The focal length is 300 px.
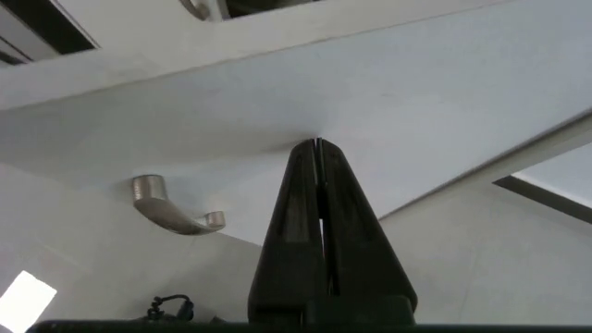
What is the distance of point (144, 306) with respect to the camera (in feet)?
2.735

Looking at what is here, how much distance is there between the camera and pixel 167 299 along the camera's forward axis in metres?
0.821

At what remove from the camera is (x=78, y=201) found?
0.930 metres

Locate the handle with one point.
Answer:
(176, 208)

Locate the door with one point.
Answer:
(417, 92)

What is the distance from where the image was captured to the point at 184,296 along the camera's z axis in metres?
0.819

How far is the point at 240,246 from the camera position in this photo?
85.0 cm

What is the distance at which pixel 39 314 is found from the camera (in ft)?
2.788

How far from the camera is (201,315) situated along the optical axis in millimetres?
818
